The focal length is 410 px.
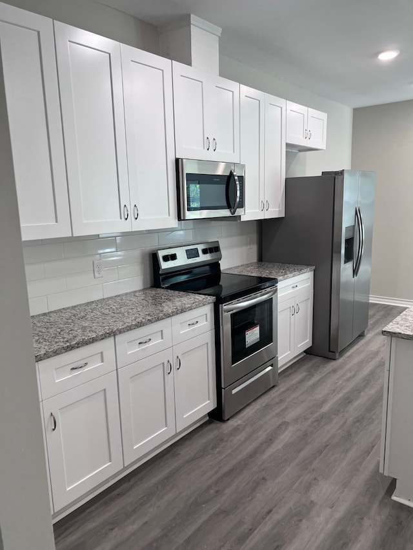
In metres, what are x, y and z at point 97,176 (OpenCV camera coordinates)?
(-0.59, -0.53, 2.20)

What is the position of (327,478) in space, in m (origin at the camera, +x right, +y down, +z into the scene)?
(0.67, 1.14, 2.27)

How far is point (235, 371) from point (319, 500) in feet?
3.24

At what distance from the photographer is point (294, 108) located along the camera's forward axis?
150 inches

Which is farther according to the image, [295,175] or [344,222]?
[295,175]

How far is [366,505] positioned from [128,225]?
196 centimetres

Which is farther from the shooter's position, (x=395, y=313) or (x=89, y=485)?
(x=395, y=313)

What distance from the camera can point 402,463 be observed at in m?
2.04

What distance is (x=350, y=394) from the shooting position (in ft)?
10.6

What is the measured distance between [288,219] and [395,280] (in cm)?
267

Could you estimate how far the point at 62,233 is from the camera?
81.0 inches

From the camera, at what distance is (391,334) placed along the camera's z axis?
1953 mm

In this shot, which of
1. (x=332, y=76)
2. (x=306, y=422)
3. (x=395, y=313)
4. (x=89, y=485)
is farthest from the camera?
(x=395, y=313)

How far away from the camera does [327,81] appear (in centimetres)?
439

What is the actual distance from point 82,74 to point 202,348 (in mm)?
1722

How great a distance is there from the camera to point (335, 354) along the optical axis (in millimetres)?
3916

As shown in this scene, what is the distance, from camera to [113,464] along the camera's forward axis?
7.04 ft

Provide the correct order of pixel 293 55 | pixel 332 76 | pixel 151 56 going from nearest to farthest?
pixel 151 56 < pixel 293 55 < pixel 332 76

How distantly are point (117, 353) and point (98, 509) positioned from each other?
800 millimetres

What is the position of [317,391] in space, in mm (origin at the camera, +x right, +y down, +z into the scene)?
(901, 946, 3295)

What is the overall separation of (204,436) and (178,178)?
171 cm

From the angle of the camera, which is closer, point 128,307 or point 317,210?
point 128,307

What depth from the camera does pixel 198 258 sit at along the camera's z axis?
3305 mm
